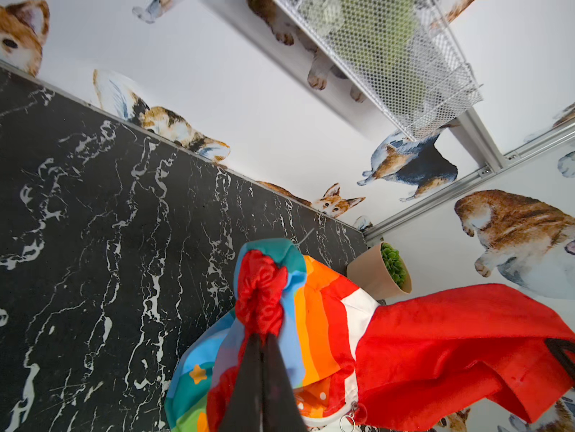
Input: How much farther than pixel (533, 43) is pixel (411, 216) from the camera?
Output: 42.1 cm
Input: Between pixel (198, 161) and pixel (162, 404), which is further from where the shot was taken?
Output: pixel (198, 161)
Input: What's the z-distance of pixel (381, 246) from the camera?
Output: 69.5 cm
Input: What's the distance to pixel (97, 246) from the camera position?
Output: 31.3 cm
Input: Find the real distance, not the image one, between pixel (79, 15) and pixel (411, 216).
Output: 96.2 cm
